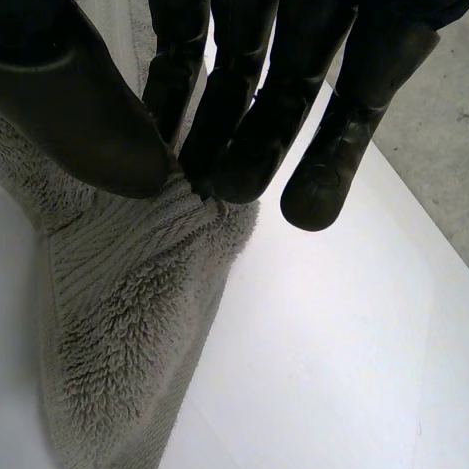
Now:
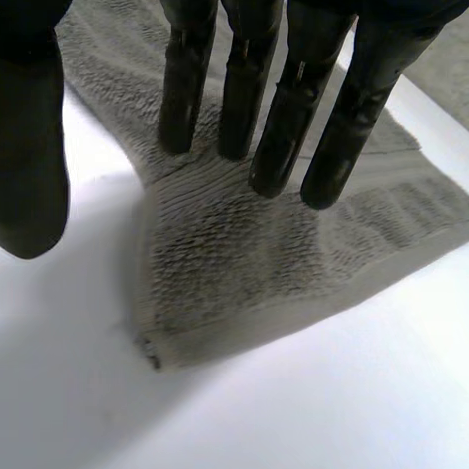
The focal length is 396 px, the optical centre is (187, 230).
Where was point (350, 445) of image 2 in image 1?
out of view
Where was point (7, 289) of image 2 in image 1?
out of view
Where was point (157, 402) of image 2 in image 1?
out of view
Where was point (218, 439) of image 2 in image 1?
out of view
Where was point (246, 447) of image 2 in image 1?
out of view
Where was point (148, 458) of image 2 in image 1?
out of view
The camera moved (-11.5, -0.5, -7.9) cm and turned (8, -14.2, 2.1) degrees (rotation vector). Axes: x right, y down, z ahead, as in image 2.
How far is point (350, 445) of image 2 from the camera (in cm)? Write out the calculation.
Same point in image 1: out of view, so can't triangulate
Depth by eye: about 16.8 cm
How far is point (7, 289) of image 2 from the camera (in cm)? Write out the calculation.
Same point in image 1: out of view, so can't triangulate
Depth by eye: about 15.1 cm
